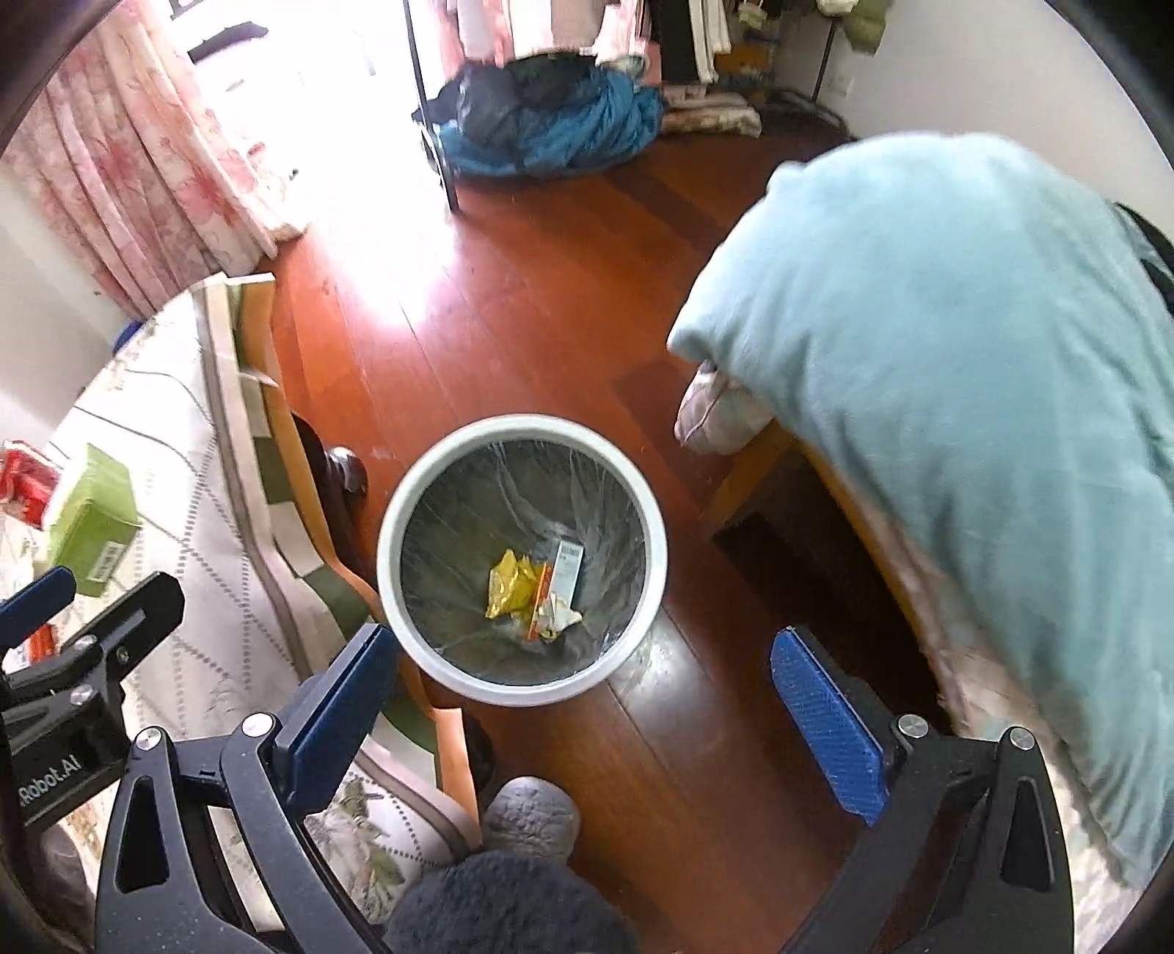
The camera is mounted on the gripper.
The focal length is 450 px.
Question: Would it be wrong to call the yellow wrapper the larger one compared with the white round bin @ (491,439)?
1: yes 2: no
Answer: 1

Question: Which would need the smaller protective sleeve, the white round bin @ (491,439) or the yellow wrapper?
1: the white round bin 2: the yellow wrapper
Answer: 2

